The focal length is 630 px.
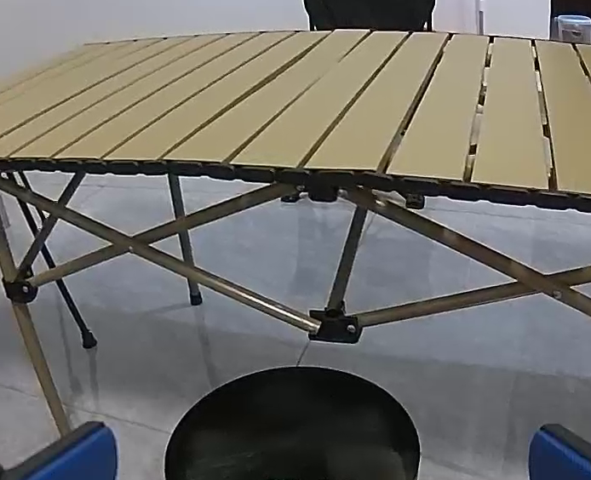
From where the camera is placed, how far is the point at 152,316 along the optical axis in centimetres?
116.7

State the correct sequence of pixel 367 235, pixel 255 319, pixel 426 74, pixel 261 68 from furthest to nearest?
pixel 367 235
pixel 255 319
pixel 261 68
pixel 426 74

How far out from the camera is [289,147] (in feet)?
1.60

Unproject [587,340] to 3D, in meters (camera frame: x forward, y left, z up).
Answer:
(0.987, -0.496, -0.168)

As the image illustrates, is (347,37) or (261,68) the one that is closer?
(261,68)

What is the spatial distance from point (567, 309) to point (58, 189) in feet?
4.63

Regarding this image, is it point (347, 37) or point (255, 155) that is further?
point (347, 37)

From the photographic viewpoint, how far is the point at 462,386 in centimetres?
92.5

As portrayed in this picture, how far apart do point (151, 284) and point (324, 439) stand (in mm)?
728

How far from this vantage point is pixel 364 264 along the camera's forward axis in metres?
1.27

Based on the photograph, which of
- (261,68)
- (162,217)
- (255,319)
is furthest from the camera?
(162,217)

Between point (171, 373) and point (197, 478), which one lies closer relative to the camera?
point (197, 478)

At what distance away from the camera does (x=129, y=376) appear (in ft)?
3.33

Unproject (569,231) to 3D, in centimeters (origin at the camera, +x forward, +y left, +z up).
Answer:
(131.9, -60.9, 2.6)

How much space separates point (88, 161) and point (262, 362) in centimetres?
58.8

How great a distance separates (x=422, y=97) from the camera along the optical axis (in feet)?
1.92

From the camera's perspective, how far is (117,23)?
2329mm

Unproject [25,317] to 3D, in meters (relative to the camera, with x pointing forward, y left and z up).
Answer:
(0.729, 0.336, -0.092)

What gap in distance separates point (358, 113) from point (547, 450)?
46.3 centimetres

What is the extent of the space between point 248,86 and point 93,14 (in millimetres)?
1988

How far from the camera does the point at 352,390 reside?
22.64 inches

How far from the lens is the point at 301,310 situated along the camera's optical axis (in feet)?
3.76

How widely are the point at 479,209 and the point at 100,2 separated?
5.651 ft
